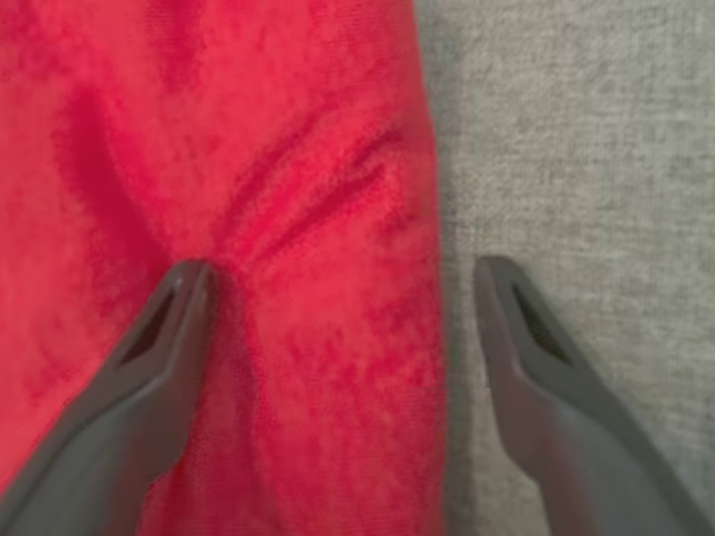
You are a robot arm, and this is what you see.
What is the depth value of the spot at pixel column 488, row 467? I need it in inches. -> 4 in
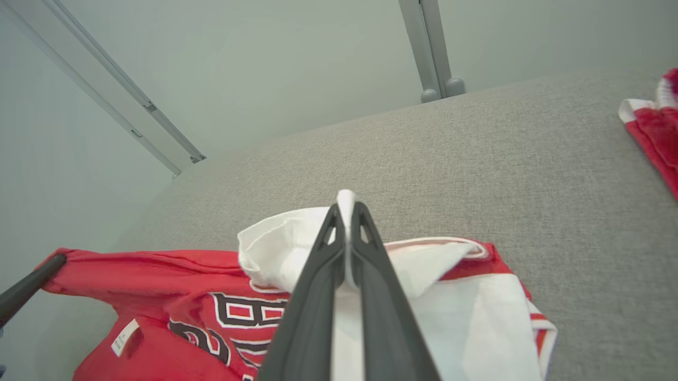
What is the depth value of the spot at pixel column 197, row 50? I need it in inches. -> 29 in
